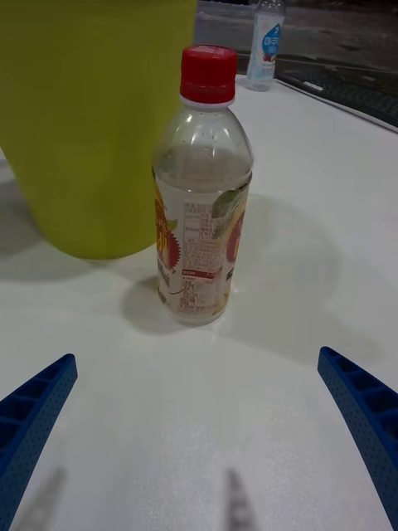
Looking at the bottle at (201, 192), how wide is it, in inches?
2.5 in
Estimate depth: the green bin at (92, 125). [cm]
24.5 cm
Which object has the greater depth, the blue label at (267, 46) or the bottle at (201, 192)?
The blue label
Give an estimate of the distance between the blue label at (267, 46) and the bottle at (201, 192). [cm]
68.4 cm
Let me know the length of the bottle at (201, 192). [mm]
202 mm
